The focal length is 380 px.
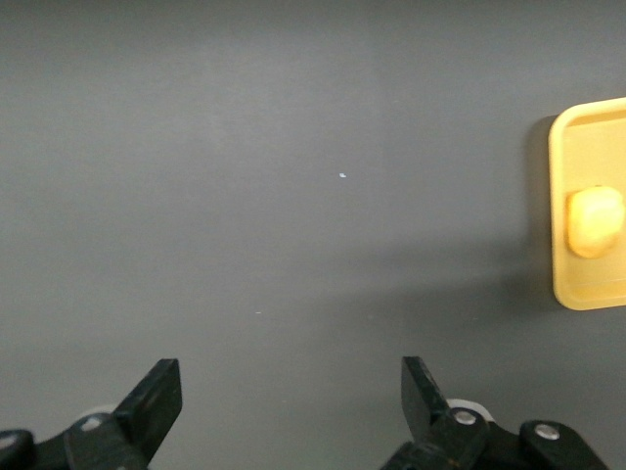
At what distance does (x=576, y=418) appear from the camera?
0.55 m

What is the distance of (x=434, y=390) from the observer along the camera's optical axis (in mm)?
123

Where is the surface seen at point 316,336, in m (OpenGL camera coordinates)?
(0.001, -0.138, -0.540)

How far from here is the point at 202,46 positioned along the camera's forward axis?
1.549ft

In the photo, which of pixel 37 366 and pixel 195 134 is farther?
pixel 37 366

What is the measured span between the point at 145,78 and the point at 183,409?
471 mm

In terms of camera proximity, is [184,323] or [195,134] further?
[184,323]

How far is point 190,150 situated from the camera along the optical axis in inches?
19.53

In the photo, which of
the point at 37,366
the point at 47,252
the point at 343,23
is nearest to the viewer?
the point at 343,23

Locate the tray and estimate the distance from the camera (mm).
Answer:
(587,128), 476 mm

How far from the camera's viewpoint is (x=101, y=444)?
9.5 centimetres

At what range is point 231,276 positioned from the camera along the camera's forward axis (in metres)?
0.53

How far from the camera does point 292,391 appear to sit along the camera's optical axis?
1.828 ft

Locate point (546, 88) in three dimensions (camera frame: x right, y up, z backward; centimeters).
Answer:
(28.8, 18.8, -47.0)

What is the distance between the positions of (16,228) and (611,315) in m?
0.84

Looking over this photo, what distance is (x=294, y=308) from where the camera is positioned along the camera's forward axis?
1.750ft

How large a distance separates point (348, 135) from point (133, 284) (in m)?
0.36

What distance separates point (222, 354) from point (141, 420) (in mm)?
453
